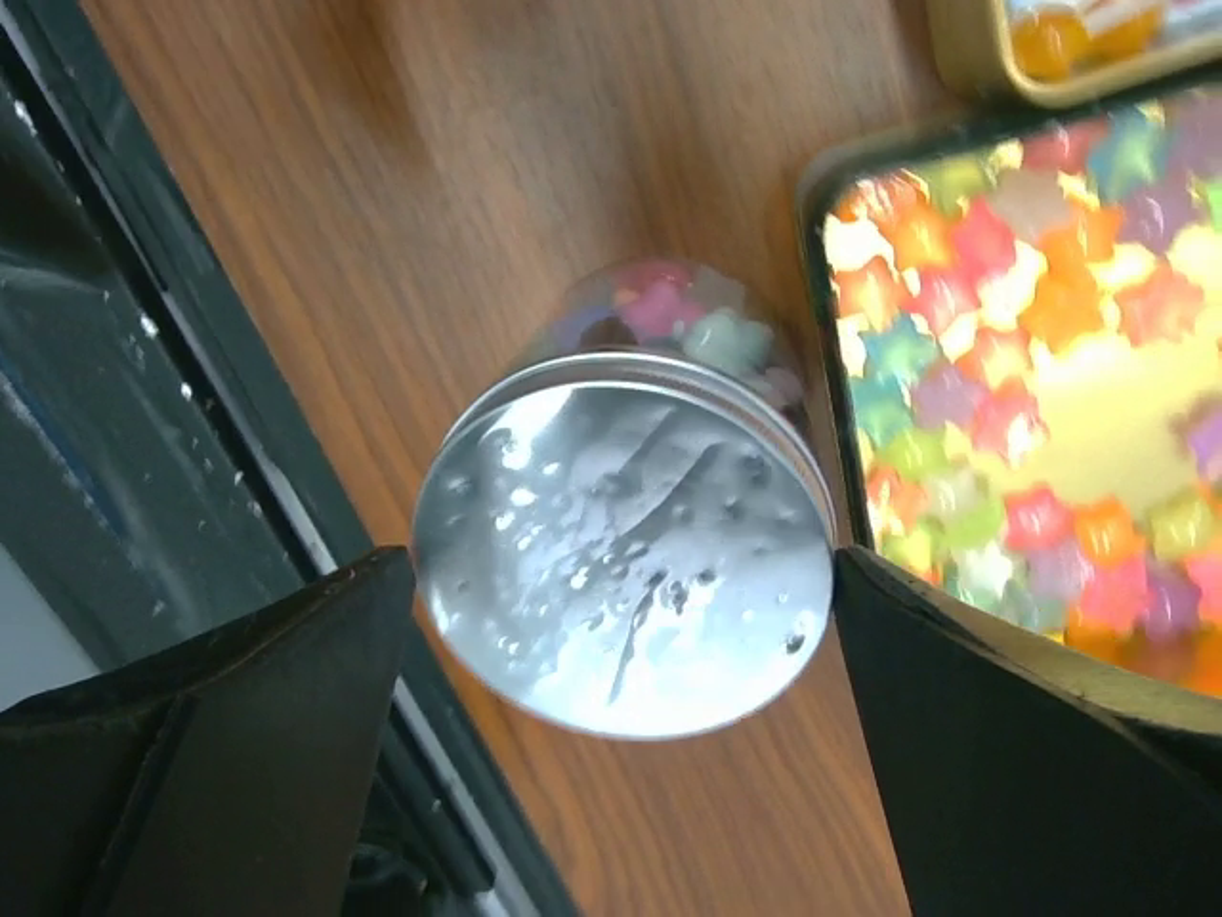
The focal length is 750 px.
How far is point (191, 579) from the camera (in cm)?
28.8
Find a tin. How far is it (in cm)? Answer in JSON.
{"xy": [818, 249], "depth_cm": 16.3}
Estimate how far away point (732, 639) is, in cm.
15.1
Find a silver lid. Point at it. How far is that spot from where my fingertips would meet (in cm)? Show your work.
Where the fingertips would meet: pixel (619, 561), depth ≈ 14.9 cm
Silver lid: pixel (611, 535), depth ≈ 14.5 cm
Forward = object depth - fingertip depth = 14.5 - 14.9 = -0.4 cm
Right of the fingertips ≈ -0.1 cm
Down from the fingertips ≈ -0.5 cm
Total distance = sqrt(forward^2 + right^2 + down^2) = sqrt((-0.4)^2 + (-0.1)^2 + (-0.5)^2) = 0.6 cm
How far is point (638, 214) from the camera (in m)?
0.212
